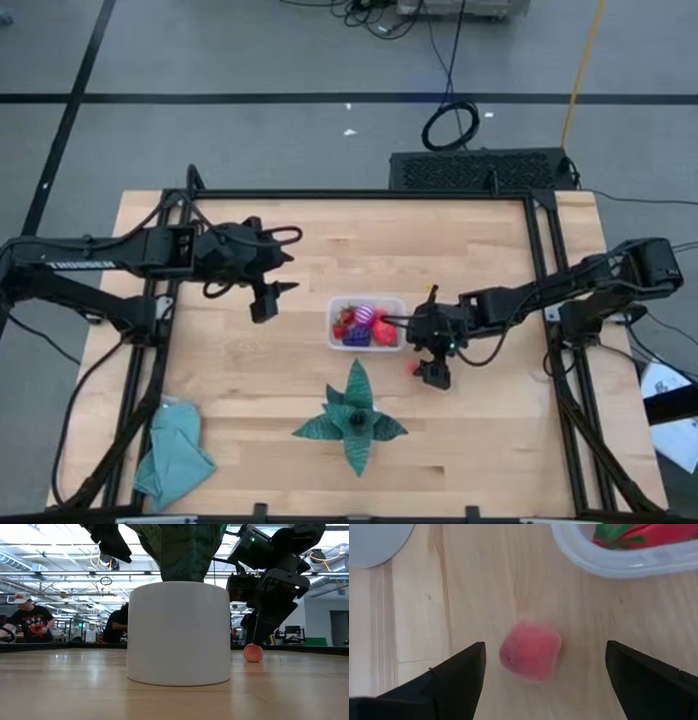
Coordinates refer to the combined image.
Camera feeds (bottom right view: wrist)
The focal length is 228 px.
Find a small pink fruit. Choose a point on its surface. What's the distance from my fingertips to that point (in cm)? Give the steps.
Where the fingertips would meet: at (544, 650), depth: about 10.9 cm
Small pink fruit: at (530, 650), depth: about 10.7 cm
Ahead = object depth - fingertip depth = 10.7 - 10.9 = -0.2 cm
Right of the fingertips: about -0.6 cm
Down from the fingertips: about 0.0 cm
Total distance = sqrt(ahead^2 + right^2 + down^2) = sqrt((-0.2)^2 + (-0.6)^2 + 0.0^2) = 0.6 cm
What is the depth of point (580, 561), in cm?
7.3
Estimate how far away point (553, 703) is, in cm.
12.4
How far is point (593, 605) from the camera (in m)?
0.122
